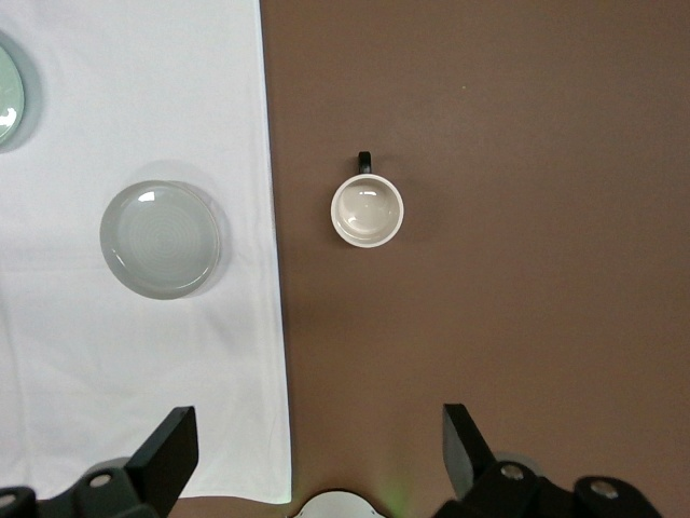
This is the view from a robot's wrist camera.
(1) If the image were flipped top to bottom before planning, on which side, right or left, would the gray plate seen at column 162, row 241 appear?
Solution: Left.
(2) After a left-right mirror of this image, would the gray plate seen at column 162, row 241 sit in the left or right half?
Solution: Right.
